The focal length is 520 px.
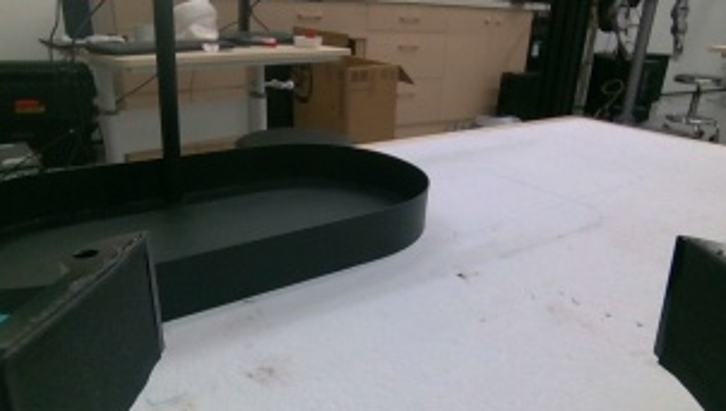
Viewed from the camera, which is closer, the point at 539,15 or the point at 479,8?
the point at 479,8

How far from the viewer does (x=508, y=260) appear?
307 mm

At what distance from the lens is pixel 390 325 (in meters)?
0.240

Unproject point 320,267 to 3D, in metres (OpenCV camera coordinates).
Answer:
(-0.023, 0.034, 0.278)

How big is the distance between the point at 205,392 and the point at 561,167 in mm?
411

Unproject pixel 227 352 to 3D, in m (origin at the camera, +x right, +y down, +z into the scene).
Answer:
(-0.057, 0.062, 0.216)

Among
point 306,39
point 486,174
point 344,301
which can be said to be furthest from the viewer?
point 306,39

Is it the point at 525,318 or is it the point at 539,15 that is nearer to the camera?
the point at 525,318

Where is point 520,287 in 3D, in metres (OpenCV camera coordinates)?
(0.084, 0.044, 0.278)

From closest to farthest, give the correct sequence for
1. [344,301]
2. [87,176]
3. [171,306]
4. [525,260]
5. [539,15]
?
[171,306] < [344,301] < [525,260] < [87,176] < [539,15]

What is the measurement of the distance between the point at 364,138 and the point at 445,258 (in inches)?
87.78

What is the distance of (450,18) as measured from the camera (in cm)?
306.8

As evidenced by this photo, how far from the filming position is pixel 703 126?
3432mm

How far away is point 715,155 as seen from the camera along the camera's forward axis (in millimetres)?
572

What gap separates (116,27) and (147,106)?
593 millimetres

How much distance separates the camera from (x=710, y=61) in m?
3.927

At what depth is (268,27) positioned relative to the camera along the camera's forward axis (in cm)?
247.1

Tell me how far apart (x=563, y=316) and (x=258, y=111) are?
1.926 metres

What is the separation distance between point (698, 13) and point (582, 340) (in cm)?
454.5

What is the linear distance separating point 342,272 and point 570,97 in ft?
4.801

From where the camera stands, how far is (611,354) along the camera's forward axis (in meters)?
0.225

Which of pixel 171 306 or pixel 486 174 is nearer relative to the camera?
pixel 171 306

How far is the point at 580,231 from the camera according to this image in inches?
13.88
